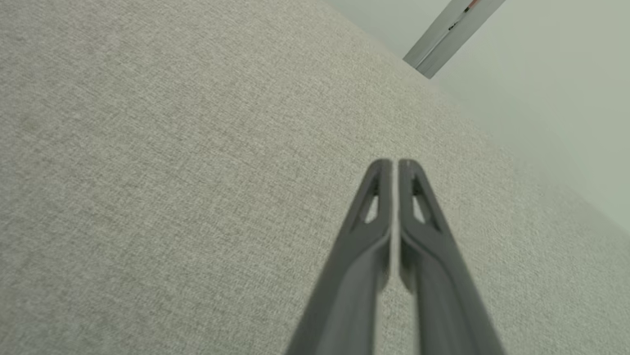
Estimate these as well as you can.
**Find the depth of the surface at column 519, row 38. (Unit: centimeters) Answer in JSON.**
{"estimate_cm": 68.9}

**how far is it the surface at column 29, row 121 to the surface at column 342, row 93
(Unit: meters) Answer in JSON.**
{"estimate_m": 0.204}

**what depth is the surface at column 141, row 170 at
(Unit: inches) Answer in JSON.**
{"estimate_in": 8.1}

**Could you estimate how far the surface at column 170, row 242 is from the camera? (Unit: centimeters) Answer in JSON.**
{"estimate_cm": 19.4}

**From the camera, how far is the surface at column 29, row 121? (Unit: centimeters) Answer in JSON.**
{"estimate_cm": 19.4}

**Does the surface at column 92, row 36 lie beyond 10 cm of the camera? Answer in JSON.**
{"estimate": true}

